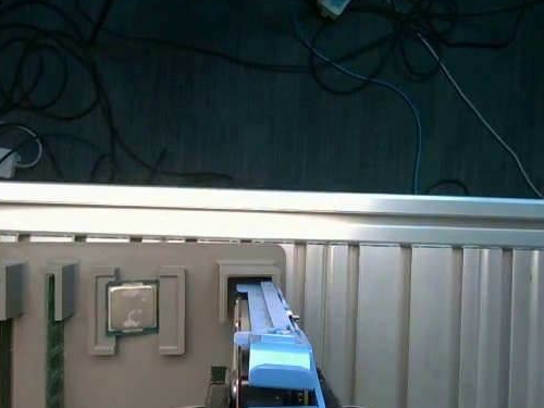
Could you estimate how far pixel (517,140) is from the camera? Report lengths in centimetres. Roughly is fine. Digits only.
124
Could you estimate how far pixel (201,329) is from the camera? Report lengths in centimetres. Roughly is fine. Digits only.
30
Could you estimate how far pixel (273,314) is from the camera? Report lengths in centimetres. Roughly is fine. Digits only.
17
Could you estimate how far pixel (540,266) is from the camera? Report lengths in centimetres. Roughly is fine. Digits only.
34
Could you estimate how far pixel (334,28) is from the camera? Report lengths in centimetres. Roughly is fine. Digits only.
120
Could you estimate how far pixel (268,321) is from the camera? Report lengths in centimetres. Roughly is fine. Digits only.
17
